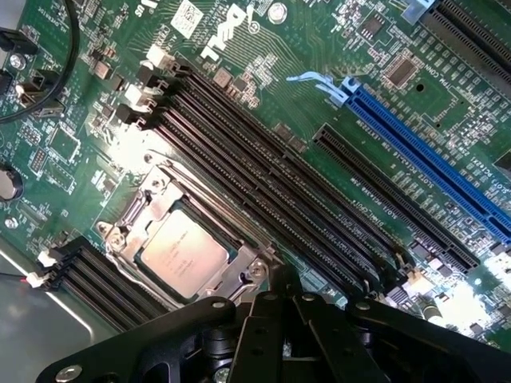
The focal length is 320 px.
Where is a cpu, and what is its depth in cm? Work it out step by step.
Pixel: (182, 250)
Edges: (151, 225), (210, 279)
Span in the image = sqrt((210 - 151)**2 + (279 - 225)**2) = 80 px
Physical span ~ 4.3 cm
Distance = focal length * physical span / span in the image = 320 * 4.3 / 80 = 17.2 cm
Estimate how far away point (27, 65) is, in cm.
16.7
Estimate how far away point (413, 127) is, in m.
0.132
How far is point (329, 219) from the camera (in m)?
0.148
